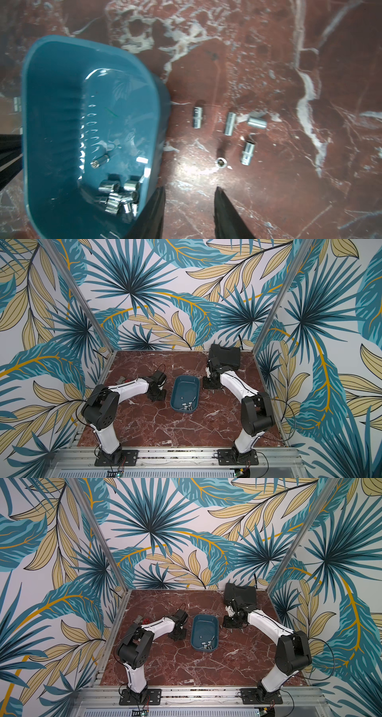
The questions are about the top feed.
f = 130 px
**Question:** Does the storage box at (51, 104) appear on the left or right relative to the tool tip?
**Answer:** Left!

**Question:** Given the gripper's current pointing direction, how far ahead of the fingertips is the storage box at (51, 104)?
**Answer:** Around 4.0 in forward.

